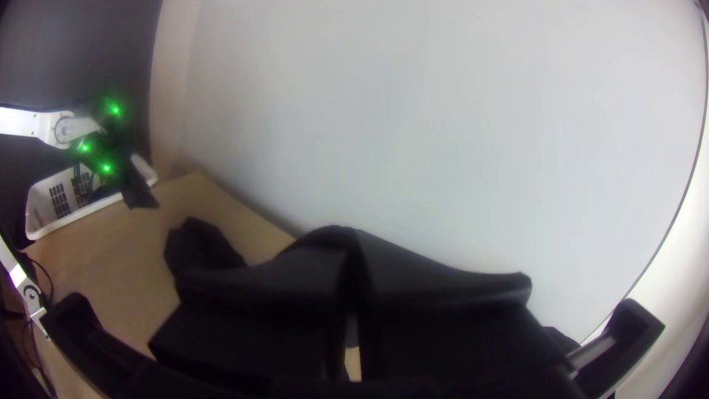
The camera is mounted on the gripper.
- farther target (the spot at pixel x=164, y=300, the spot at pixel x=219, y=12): the spot at pixel x=219, y=12
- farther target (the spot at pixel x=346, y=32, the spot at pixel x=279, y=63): the spot at pixel x=279, y=63
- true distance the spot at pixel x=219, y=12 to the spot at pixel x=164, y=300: 0.949 metres
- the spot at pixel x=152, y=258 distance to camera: 0.437 metres
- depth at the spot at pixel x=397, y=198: 0.632 metres
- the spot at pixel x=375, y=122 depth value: 0.581 metres
